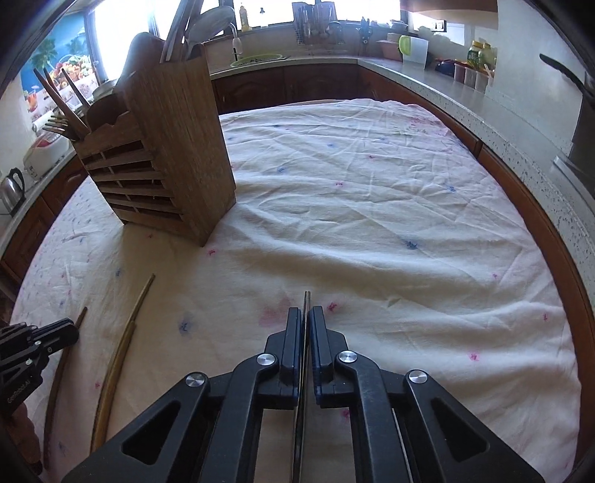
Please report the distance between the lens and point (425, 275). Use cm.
13.4
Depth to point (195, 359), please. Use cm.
11.5
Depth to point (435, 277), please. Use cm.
13.2
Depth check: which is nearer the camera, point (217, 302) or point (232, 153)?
point (217, 302)
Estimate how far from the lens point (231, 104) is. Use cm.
96.2
